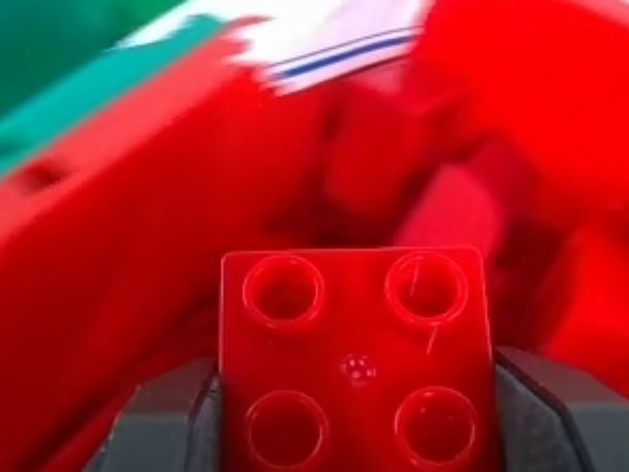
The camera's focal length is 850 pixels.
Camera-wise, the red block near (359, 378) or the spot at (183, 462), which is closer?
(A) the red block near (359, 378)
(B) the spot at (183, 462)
B
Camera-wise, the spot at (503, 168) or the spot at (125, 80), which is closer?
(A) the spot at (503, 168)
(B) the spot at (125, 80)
B
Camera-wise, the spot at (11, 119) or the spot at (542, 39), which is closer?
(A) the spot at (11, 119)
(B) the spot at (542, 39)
A
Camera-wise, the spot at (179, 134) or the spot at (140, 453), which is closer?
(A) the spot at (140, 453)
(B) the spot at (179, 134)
A
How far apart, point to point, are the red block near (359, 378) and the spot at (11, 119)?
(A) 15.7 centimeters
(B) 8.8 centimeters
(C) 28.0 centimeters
B
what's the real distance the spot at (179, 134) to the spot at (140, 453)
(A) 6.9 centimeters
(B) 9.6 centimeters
B
